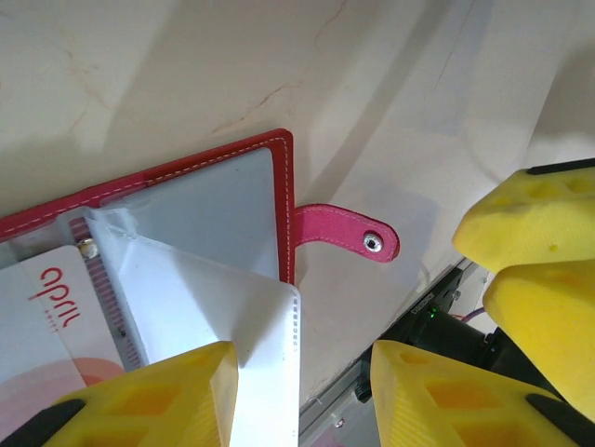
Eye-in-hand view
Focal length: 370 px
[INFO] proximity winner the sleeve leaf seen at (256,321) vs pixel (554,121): sleeve leaf seen at (256,321)
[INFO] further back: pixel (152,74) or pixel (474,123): pixel (474,123)
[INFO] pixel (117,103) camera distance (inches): 3.7
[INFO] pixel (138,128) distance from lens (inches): 4.0
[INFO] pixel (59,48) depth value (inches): 3.2
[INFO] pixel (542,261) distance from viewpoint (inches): 4.9
